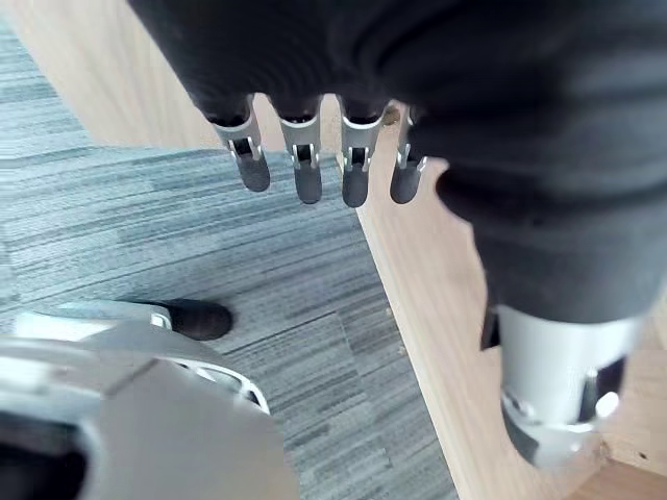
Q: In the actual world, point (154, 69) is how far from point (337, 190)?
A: 38.5 centimeters
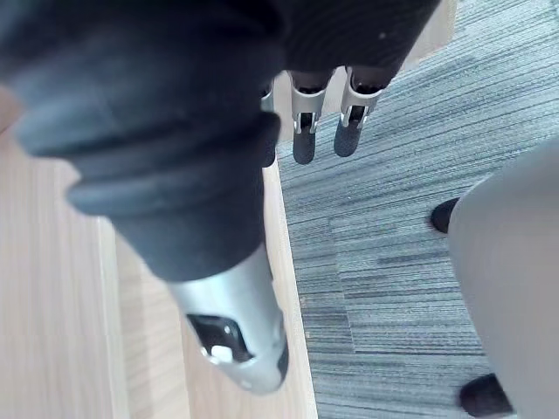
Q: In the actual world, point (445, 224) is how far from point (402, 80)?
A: 32.0 centimeters
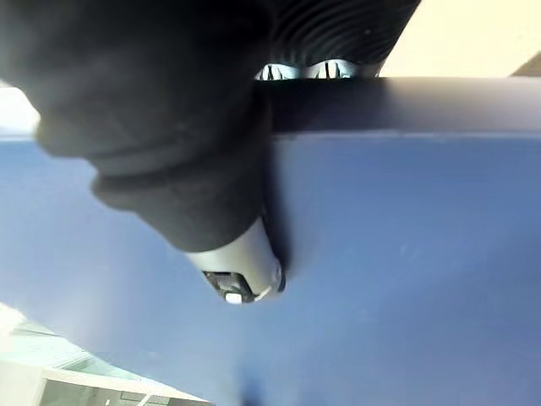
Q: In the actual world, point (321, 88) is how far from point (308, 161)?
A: 2.8 centimeters
